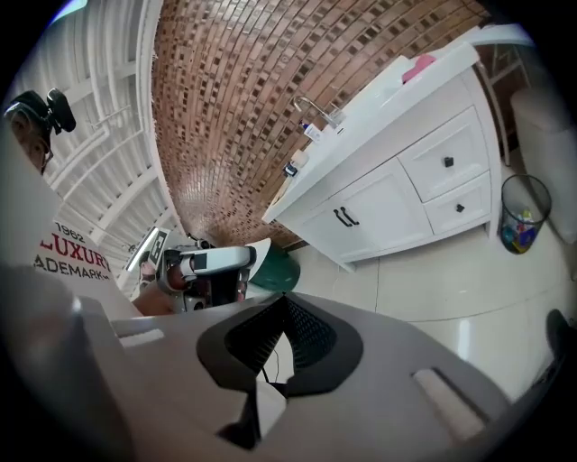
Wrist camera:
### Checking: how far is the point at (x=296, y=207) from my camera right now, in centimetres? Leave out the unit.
67.9

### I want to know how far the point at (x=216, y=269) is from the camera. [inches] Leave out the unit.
6.5

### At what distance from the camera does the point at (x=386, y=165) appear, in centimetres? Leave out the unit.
36.3

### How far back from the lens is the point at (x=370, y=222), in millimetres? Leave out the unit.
570

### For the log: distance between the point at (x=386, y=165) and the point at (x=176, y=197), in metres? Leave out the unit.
3.689

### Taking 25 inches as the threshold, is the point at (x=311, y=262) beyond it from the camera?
yes

